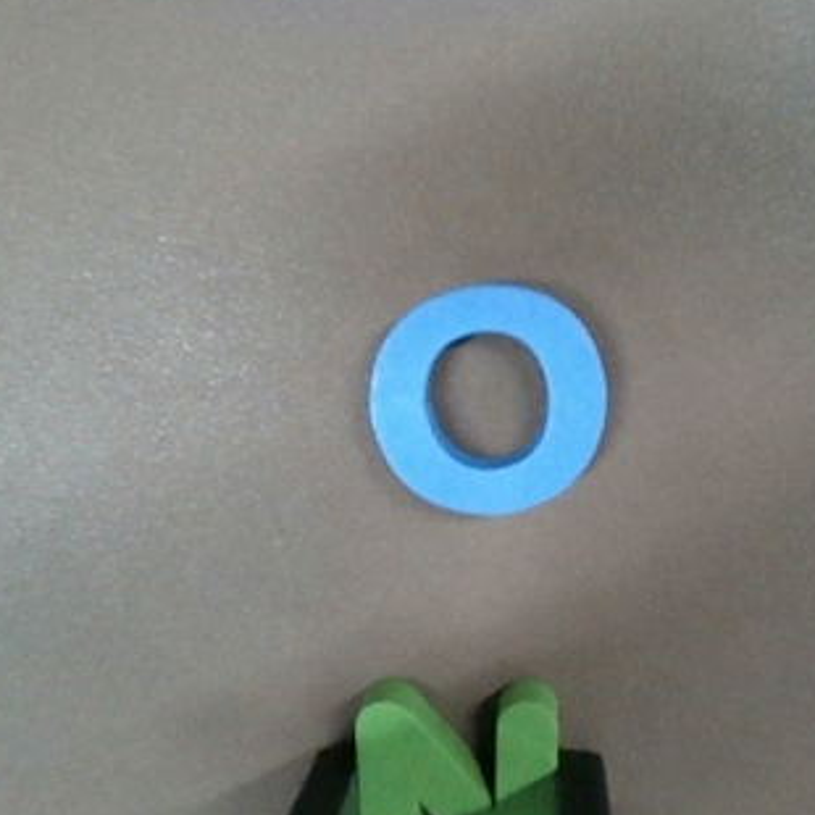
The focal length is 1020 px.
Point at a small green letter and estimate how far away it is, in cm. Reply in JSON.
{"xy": [416, 766], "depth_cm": 14.9}
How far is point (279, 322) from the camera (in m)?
0.146
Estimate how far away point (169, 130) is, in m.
0.142
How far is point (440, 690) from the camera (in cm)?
15.5
